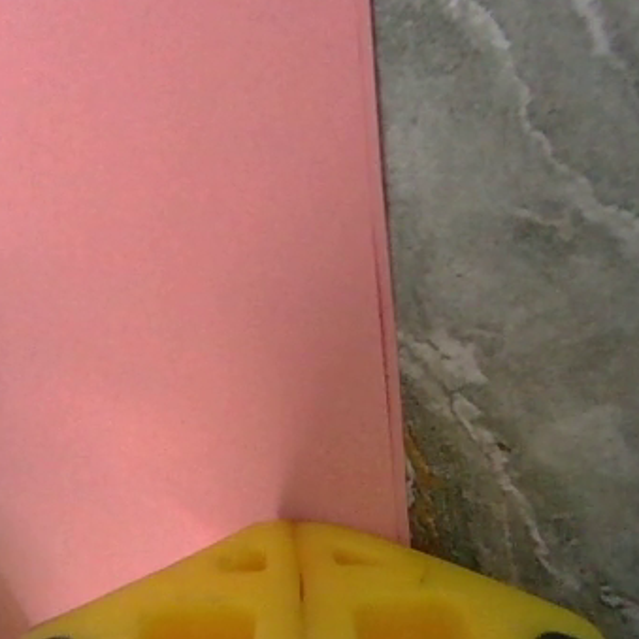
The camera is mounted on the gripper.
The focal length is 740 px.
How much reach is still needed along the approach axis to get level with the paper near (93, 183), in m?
0.014 m ahead.

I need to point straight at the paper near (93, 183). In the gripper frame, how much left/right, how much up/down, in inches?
Move 1.0 in left and 1.8 in up.

